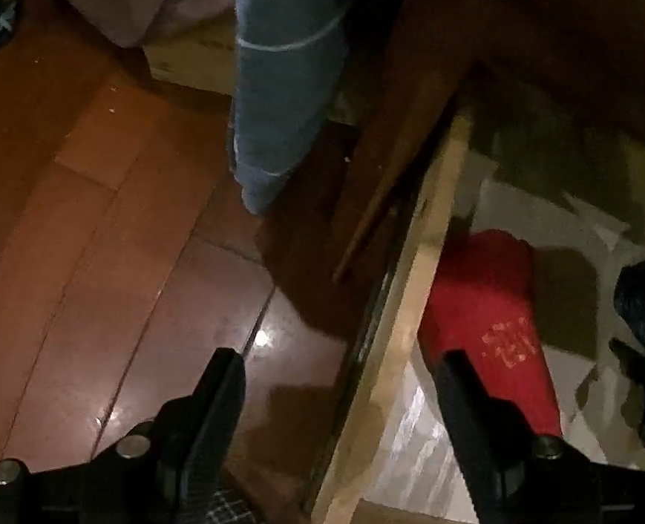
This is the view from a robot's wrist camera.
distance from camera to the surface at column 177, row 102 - 56.3 cm
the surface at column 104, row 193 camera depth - 52.8 cm
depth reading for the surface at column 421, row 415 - 24.2 cm
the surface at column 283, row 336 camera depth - 51.2 cm
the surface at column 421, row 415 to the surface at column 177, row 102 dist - 50.4 cm
